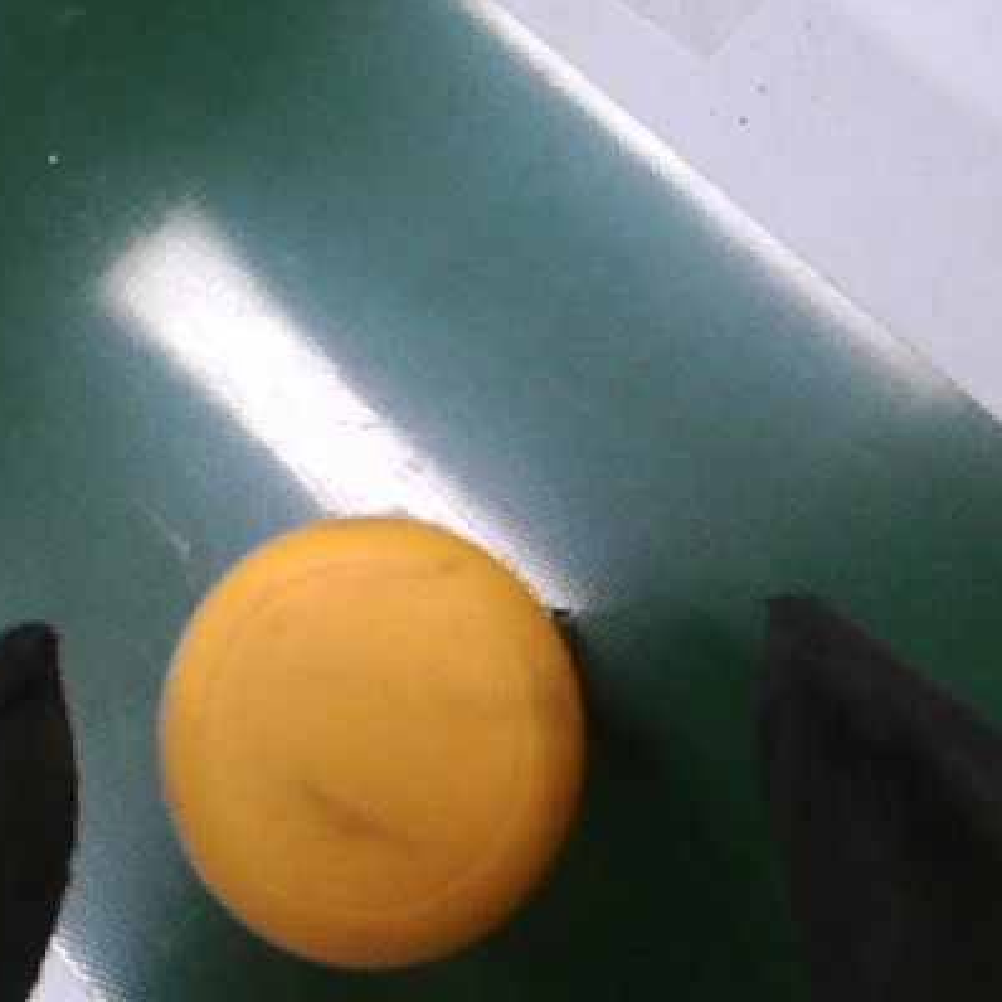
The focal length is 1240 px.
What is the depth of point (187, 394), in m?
0.195
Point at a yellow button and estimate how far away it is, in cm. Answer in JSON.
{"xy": [371, 698], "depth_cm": 12.5}
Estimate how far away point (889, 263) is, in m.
0.259
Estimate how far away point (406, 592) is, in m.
0.128
